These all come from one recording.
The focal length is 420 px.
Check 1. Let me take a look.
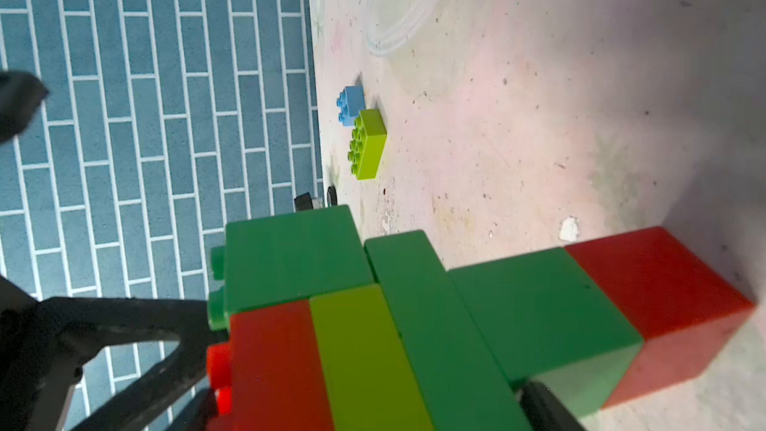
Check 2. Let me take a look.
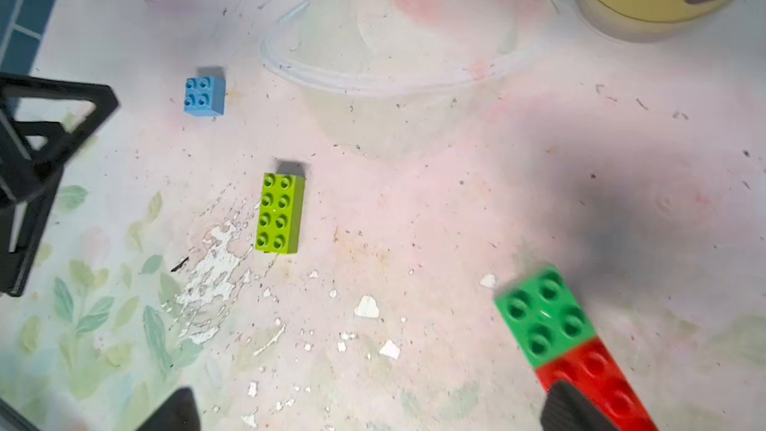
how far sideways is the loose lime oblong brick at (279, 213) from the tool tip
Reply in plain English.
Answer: To line the gripper up with the loose lime oblong brick at (279, 213), it needs to move 3.0 inches left.
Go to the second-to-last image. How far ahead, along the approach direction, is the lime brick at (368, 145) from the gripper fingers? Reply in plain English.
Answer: The forward offset of the lime brick at (368, 145) from the gripper's fingertips along the approach axis is 11.1 inches.
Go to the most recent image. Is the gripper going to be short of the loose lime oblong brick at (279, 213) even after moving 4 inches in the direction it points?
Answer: yes
